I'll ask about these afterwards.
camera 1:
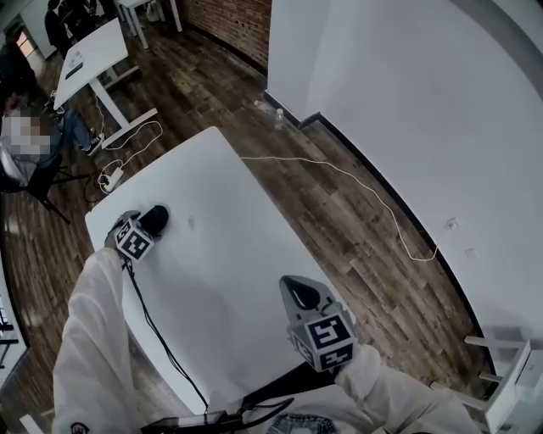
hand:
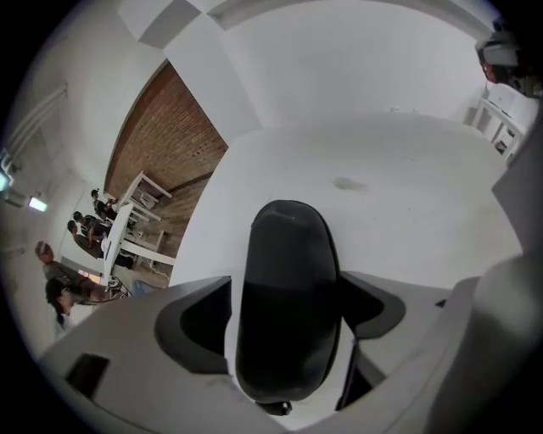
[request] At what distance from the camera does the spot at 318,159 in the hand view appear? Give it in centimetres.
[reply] about 15.8 centimeters
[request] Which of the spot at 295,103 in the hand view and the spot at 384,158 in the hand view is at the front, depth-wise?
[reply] the spot at 384,158 in the hand view
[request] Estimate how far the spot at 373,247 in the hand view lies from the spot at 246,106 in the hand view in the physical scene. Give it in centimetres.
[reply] about 109.0 centimeters
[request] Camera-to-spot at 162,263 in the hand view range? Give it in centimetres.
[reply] about 122.8 centimeters
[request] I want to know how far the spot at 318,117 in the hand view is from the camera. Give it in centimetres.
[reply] about 93.1 centimeters
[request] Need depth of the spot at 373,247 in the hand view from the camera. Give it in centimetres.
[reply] about 8.8 centimeters
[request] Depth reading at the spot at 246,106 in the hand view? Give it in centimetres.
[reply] about 75.1 centimeters
